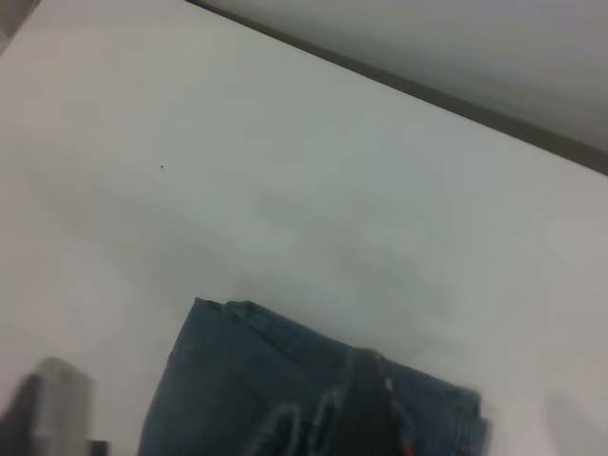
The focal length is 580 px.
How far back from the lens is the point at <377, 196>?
Approx. 47.7 cm

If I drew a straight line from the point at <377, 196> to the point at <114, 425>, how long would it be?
Approx. 30.3 cm

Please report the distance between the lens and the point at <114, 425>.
Approx. 51.0 cm

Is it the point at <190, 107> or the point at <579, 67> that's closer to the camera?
The point at <579, 67>

